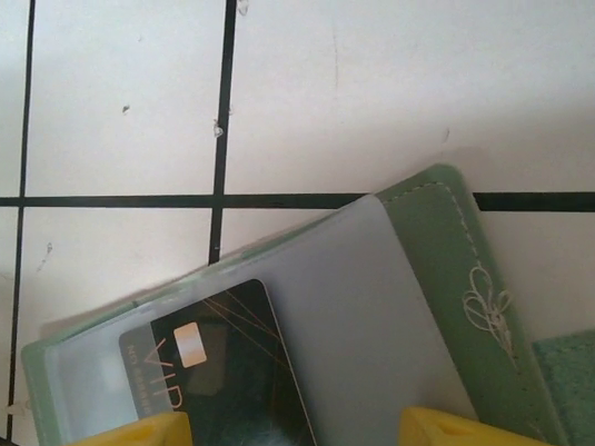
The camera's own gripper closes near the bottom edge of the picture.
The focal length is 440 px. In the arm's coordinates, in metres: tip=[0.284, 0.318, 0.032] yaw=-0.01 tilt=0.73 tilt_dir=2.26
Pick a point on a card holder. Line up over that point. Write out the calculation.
Card holder: pixel (450, 277)
Spot straight below the gripper: (320, 418)
Error right in the picture ~ 0.030 m
Error up in the picture ~ 0.032 m
Picture right, in the arm's axes = (cos(yaw), sin(yaw)) = (cos(-0.01), sin(-0.01)) = (1.000, -0.010)
Picture up, in the arm's axes = (-sin(yaw), cos(yaw)) = (0.010, 1.000)
Move = error right * picture right + error up * picture up = 0.030 * (1.000, -0.010) + 0.032 * (0.010, 1.000) = (0.030, 0.032) m
New position = tip + move = (0.284, 0.318) + (0.030, 0.032) = (0.314, 0.350) m
Length of the move = sqrt(0.030**2 + 0.032**2) = 0.044 m
Already lined up (within 0.02 m)? 0.044 >= 0.02, so no
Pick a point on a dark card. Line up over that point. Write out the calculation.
Dark card: pixel (239, 412)
Spot straight below the gripper: (320, 418)
Error right in the picture ~ -0.023 m
Error up in the picture ~ -0.001 m
Picture right, in the arm's axes = (cos(yaw), sin(yaw)) = (cos(-0.01), sin(-0.01)) = (1.000, -0.010)
Picture up, in the arm's axes = (-sin(yaw), cos(yaw)) = (0.010, 1.000)
Move = error right * picture right + error up * picture up = -0.023 * (1.000, -0.010) + (-0.001) * (0.010, 1.000) = (-0.023, -0.001) m
New position = tip + move = (0.284, 0.318) + (-0.023, -0.001) = (0.261, 0.317) m
Length of the move = sqrt((-0.023)**2 + (-0.001)**2) = 0.023 m
Already lined up (within 0.02 m)? 0.023 >= 0.02, so no
